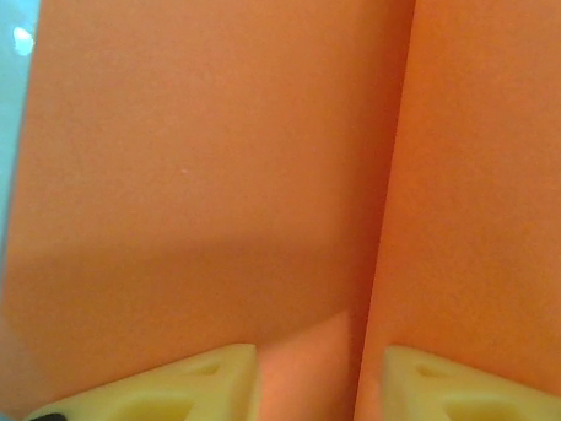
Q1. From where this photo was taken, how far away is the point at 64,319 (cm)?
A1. 6.7 cm

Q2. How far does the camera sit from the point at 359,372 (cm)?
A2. 10.3 cm

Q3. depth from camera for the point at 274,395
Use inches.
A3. 3.6 in

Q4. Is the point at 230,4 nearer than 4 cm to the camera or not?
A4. no

